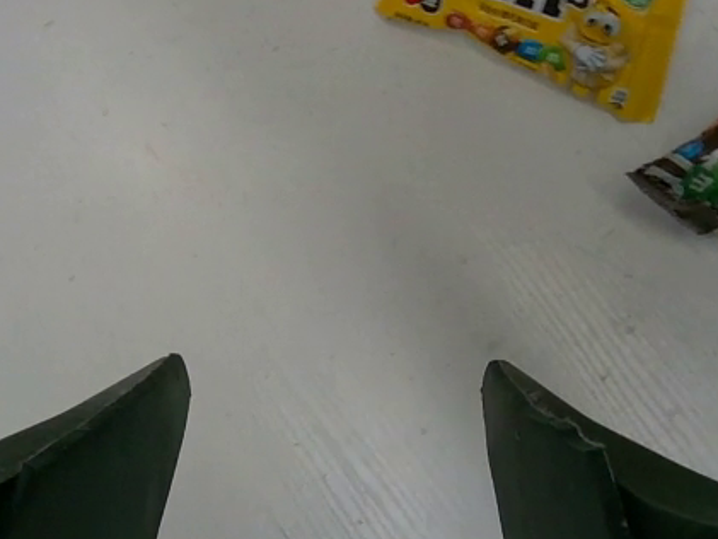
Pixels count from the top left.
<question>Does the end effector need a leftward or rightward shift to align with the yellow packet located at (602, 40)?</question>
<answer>Right</answer>
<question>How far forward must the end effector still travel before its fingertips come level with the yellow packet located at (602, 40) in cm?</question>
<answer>~17 centimetres</answer>
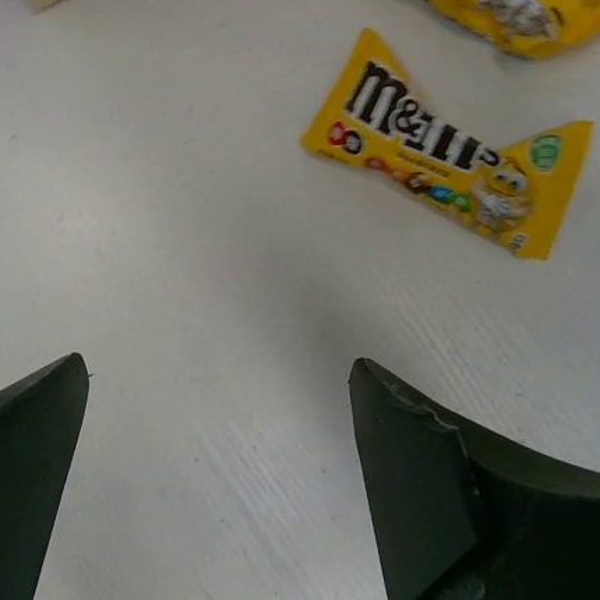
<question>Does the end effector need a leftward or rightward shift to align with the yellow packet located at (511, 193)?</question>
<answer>Right</answer>
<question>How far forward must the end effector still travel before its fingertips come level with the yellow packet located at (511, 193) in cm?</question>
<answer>~11 centimetres</answer>
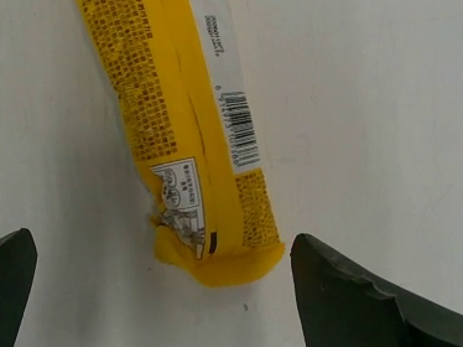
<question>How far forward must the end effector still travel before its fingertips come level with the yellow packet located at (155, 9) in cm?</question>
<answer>~8 centimetres</answer>
